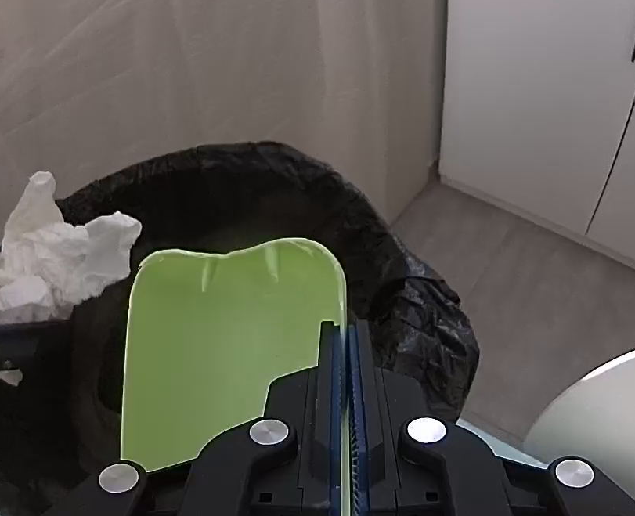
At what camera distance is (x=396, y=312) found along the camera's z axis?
0.184 meters

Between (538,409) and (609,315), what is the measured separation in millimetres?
354

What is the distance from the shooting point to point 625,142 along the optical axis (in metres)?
0.955

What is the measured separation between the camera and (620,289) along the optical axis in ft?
3.884

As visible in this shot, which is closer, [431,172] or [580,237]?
[580,237]

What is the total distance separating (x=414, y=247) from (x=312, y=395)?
1.306 meters

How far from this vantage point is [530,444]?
1.161ft

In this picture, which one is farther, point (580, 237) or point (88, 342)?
point (580, 237)

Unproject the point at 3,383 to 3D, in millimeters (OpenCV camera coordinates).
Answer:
(-180, 76, 229)

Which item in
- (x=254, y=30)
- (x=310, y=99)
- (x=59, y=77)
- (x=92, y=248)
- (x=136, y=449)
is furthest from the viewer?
(x=310, y=99)

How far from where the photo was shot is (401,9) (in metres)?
0.899

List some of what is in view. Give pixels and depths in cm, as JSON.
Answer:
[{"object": "stiff green dustpan", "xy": [217, 354], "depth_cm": 14.3}]

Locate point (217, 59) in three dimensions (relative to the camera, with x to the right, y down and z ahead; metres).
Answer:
(-0.137, -0.265, 0.603)

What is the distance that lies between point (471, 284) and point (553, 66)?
2.012 feet

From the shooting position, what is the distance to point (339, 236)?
0.260 m

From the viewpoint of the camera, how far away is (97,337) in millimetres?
326

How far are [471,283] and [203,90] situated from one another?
92.4 centimetres

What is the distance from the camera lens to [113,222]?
193 millimetres
